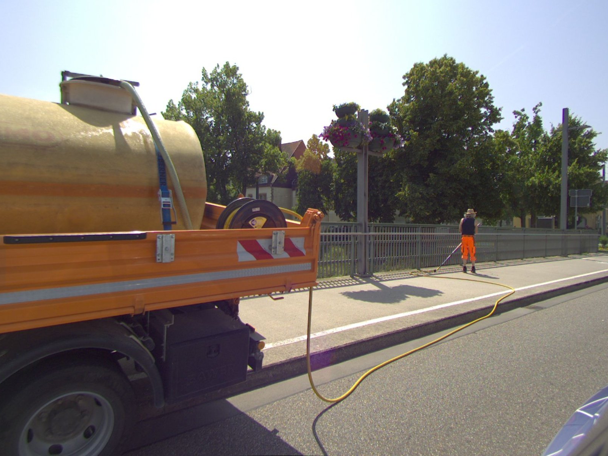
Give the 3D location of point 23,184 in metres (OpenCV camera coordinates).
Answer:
(-1.52, -0.23, 1.97)

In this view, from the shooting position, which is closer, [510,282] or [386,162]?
[510,282]

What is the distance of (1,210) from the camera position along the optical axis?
1.95m

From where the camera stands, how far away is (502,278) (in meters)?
9.92

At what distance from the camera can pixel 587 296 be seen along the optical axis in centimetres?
858

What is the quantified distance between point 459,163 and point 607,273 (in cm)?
1638

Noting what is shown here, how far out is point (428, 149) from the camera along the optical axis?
36036 millimetres

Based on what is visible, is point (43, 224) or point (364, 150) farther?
point (364, 150)

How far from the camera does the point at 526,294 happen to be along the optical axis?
7.81 m

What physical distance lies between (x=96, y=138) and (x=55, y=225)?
57 cm

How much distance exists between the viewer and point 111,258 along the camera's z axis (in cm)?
194

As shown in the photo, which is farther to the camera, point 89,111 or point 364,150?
point 364,150

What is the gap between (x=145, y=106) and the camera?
261 cm

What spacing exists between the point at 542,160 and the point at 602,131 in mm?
3650

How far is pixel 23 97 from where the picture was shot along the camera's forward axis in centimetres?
232

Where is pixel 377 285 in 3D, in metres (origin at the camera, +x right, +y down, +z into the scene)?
(1.55, 1.17, 8.12)

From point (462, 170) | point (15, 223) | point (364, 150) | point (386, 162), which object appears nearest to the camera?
point (15, 223)

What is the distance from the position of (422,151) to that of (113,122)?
30069 millimetres

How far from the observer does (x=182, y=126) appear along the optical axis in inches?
113

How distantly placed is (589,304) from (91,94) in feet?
29.7

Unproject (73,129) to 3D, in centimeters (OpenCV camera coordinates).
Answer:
(-141, -58, 224)

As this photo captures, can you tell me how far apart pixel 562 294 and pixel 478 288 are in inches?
87.8

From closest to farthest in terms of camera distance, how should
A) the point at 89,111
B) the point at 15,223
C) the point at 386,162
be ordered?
the point at 15,223
the point at 89,111
the point at 386,162
